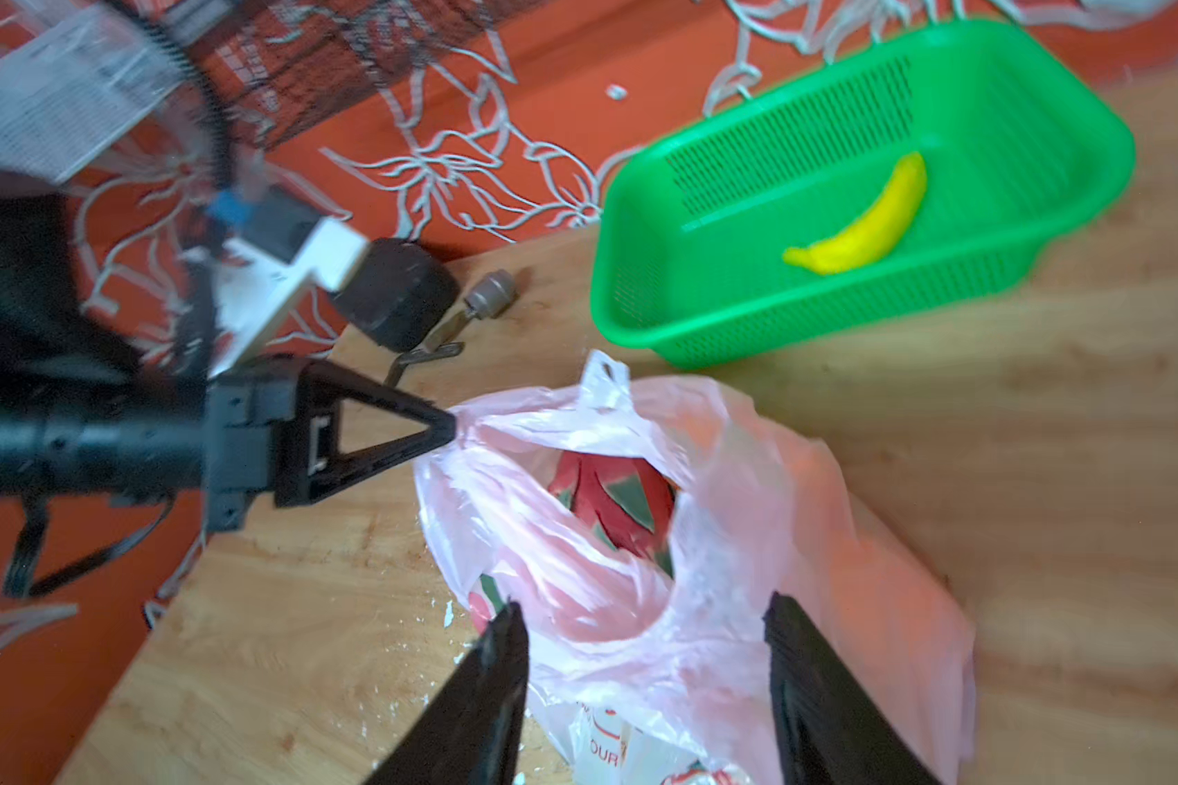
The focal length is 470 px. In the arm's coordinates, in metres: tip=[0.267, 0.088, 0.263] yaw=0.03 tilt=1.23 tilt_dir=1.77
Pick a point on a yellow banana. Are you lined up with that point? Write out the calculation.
Yellow banana: at (875, 232)
Going straight down, the gripper lands at: (824, 730)
Gap right in the image ≈ 0.126 m
Gap up in the image ≈ 0.312 m
Image right, in the arm's axes = (cos(yaw), sin(yaw)) = (cos(0.03), sin(0.03)) = (1.000, 0.030)
Image up, in the arm's axes = (-sin(yaw), cos(yaw)) = (-0.030, 1.000)
Move = gap right × image right + gap up × image up = 0.126 × (1.000, 0.030) + 0.312 × (-0.030, 1.000) = (0.117, 0.316) m
New position = tip + move = (0.267, 0.088) + (0.117, 0.316) = (0.384, 0.404) m
Length of the move = √(0.117² + 0.316²) = 0.337 m
Lined up (within 0.02 m)? 0.337 ≥ 0.02, so no
